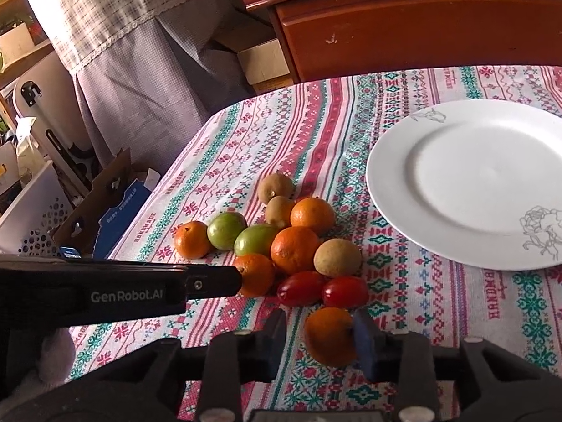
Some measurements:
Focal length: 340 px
the orange @ (294, 246) real width (mm)	30
the white plate @ (497, 184)–the orange @ (294, 246) distance (mm)	158
